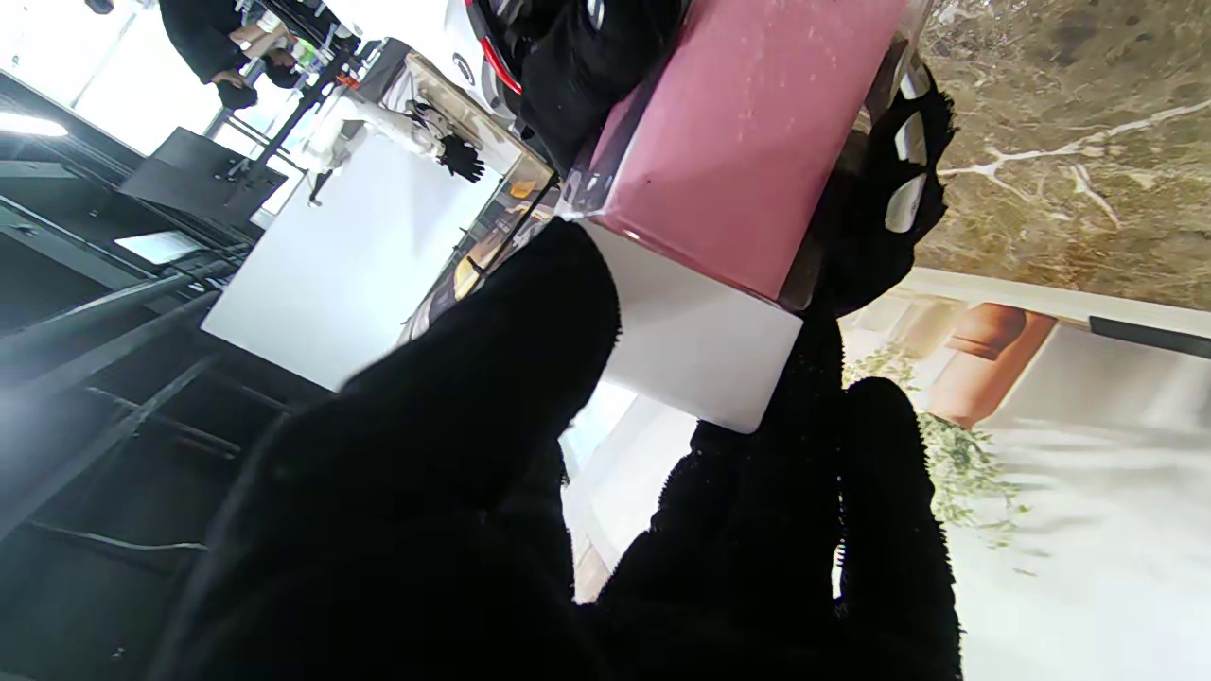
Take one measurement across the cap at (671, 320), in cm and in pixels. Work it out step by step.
Real size ≈ 2.7 cm
Endpoints: (639, 394), (694, 271)
Size in the image = √((694 - 639)² + (394 - 271)²) = 135 px
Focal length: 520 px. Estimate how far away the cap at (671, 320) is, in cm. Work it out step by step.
Distance = focal length × real size / size in the image = 520 × 2.7 / 135 = 10.4 cm
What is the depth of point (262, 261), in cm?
319.6
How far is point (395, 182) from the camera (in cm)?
310.0
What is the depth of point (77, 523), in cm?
239.1
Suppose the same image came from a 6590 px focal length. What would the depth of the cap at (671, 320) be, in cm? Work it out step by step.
Distance = focal length × real size / size in the image = 6590 × 2.7 / 135 = 131.8 cm
